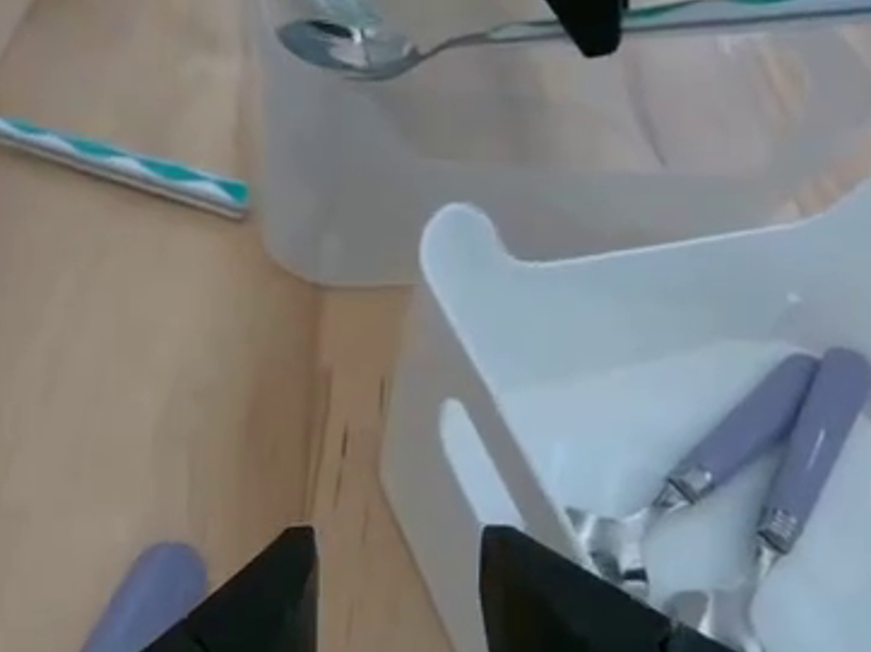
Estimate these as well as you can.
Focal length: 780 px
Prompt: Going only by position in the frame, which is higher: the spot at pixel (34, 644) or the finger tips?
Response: The finger tips

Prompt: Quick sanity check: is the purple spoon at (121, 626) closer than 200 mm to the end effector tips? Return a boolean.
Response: True

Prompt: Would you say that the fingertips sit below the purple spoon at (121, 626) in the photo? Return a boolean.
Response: False

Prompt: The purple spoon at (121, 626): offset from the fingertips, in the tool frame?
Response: Left 63 mm; down 56 mm; forward 62 mm

